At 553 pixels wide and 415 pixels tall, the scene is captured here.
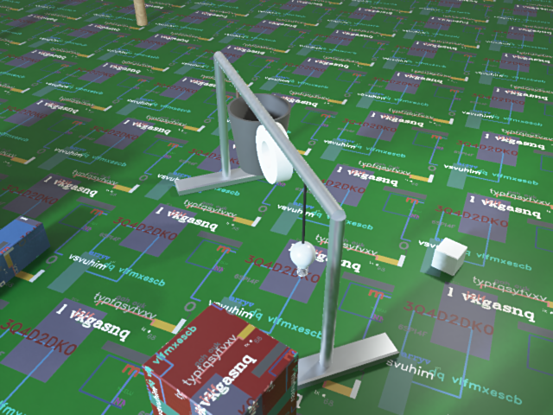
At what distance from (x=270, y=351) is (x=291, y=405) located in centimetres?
5.4

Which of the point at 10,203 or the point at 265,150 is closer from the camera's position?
the point at 265,150

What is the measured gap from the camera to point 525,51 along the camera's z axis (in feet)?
4.259

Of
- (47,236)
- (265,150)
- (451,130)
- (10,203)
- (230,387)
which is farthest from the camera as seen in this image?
(451,130)

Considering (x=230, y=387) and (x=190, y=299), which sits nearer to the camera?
(x=230, y=387)

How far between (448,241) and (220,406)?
0.461m

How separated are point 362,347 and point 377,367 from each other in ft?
0.083

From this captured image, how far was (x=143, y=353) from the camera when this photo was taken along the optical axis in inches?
23.17

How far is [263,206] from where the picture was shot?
2.633 ft

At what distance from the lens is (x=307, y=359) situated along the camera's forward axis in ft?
1.861

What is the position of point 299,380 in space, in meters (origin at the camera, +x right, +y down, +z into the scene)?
(0.023, 0.176, 0.546)

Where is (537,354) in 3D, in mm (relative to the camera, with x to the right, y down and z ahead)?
(285, 160, 586)

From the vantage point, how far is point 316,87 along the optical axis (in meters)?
1.135

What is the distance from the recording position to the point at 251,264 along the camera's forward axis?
0.701 meters

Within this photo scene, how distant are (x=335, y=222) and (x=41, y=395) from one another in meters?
0.353

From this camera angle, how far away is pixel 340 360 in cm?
56.6

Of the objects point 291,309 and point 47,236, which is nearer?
point 291,309

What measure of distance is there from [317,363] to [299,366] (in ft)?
0.064

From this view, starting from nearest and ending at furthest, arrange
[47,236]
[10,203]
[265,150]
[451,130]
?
[265,150] < [47,236] < [10,203] < [451,130]

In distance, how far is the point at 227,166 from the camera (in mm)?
831

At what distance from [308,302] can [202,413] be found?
34.4cm

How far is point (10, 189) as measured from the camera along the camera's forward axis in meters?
0.838

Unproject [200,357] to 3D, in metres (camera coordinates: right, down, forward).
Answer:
(-0.048, 0.095, 0.340)
